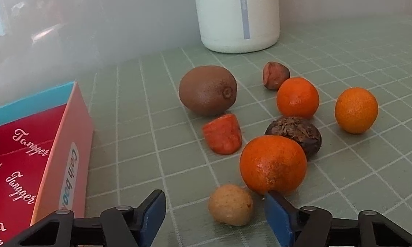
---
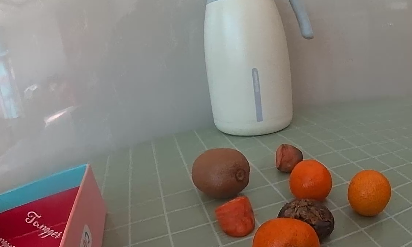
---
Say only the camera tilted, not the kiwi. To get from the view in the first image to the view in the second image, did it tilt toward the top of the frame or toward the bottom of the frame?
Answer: Toward the top of the frame
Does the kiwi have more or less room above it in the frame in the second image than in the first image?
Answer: More
